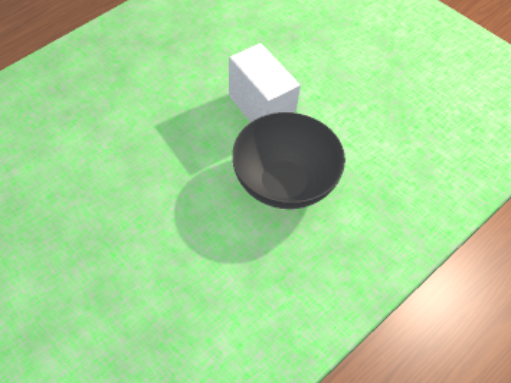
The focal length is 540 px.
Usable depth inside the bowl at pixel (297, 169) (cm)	5.1
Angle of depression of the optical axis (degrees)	56
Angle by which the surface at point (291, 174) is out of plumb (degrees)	90
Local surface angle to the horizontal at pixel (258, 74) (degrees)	1
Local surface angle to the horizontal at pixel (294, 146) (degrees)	39
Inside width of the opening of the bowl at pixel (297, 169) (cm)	13.6
